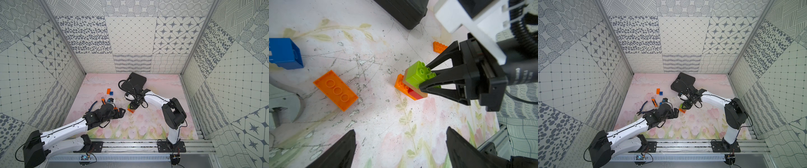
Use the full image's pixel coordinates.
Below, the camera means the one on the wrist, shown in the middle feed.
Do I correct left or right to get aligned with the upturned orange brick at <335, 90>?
The upturned orange brick at <335, 90>? left.
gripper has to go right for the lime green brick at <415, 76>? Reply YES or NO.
YES
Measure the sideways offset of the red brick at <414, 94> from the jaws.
It comes to 2.8 cm to the right.
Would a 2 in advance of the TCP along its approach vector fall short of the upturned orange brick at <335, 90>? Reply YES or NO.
YES
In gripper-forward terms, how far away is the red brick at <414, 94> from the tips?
10.8 cm forward.
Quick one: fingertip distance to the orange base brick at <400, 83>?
My estimate: 11.1 cm.
